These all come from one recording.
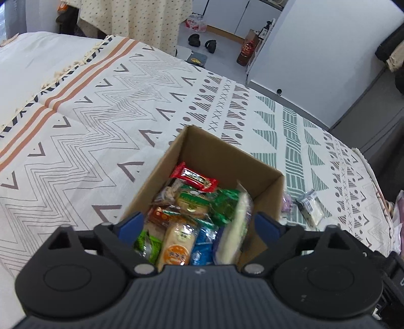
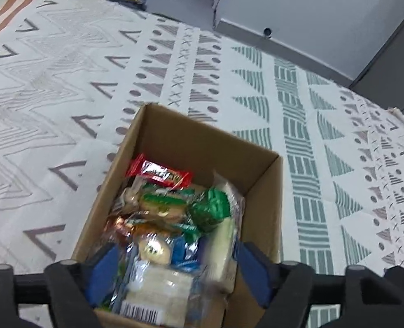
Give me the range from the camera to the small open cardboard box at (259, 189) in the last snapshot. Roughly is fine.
Around 32 cm.

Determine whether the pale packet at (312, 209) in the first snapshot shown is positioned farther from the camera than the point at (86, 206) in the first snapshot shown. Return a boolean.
true

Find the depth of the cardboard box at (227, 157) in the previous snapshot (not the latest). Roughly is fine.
Depth: 25 cm.

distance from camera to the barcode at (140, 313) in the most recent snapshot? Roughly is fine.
21 cm from the camera.

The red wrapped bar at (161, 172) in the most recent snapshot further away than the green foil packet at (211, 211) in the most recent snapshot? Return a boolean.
true

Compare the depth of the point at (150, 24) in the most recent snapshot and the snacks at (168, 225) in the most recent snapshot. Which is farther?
Looks like the point at (150, 24) in the most recent snapshot.

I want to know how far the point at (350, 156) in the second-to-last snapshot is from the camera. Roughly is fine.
That's 53 cm.

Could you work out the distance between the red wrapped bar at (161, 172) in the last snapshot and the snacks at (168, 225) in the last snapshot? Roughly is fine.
Approximately 7 cm.

